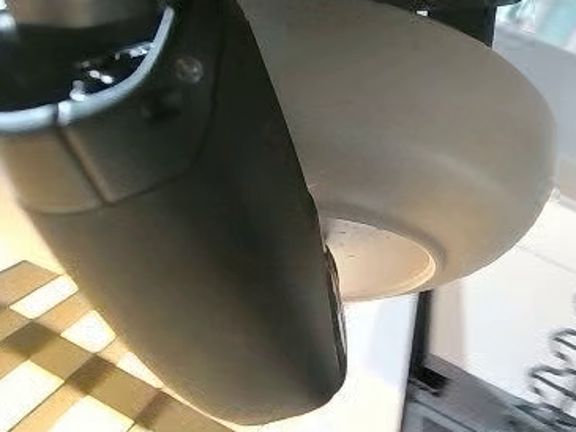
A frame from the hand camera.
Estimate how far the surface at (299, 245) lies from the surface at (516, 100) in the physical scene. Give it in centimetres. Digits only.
5.9
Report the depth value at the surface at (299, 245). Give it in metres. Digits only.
0.070
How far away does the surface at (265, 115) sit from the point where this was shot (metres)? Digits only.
0.061
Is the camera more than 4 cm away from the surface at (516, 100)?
Yes
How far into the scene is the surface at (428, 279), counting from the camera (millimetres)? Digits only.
159
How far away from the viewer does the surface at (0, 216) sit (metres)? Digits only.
0.120
